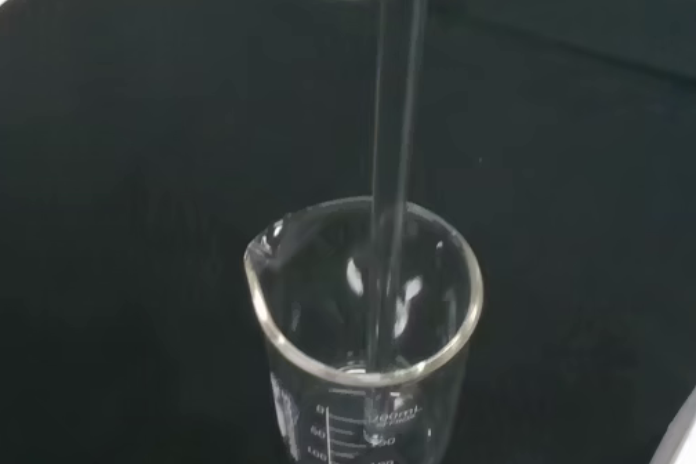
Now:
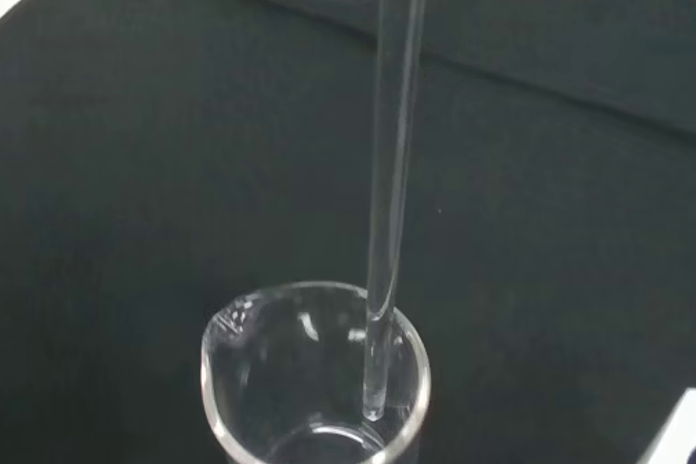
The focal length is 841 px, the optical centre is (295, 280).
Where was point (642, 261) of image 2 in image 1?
[681, 214]
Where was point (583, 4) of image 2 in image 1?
out of view
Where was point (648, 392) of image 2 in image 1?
[691, 336]
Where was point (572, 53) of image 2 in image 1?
[603, 19]
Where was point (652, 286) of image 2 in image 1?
[691, 237]
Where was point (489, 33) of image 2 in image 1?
[520, 1]
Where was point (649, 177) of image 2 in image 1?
[684, 135]
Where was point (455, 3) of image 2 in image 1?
out of view
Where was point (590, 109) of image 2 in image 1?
[623, 72]
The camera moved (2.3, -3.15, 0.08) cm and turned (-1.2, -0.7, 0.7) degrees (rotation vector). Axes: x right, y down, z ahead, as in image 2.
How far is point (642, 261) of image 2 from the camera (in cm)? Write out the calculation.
Match in image 1: (681, 214)
Lens distortion: small
With the camera's turn undone = (681, 214) rotated by (1.2, 0.7, -0.7) degrees = (693, 191)
Parallax in y = 191 − 261 = -70 px
Pixels from centre = 191 − 280 = -89 px
Depth = (focal length × move down − pixels from centre × move ahead) ÷ parallax = (841 × (-3.15) − (-89) × 0.08) ÷ (-70) = (-2649.15 − (-7.12)) ÷ (-70) = -2642.03 ÷ (-70) = 37.7 cm
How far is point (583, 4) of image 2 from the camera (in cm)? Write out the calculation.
Match in image 1: out of view, so can't triangulate
Depth ≈ 48.5 cm
